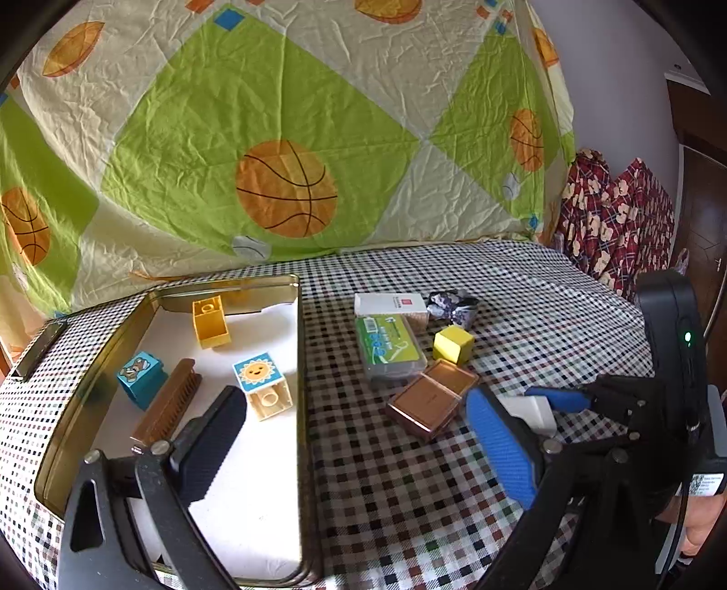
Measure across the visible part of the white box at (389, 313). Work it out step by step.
Actual size: about 7.7 cm
Edge pixels: (355, 313), (428, 313)
Apparent size = 428 - 355 = 73 px
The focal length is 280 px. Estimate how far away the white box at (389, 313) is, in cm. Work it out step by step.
Depth = focal length * actual size / apparent size = 280 * 7.7 / 73 = 29.5 cm
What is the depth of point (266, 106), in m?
0.303
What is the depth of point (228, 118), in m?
0.291
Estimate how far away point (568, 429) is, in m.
0.166
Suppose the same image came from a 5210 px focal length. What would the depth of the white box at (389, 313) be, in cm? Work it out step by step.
Depth = focal length * actual size / apparent size = 5210 * 7.7 / 73 = 549.5 cm
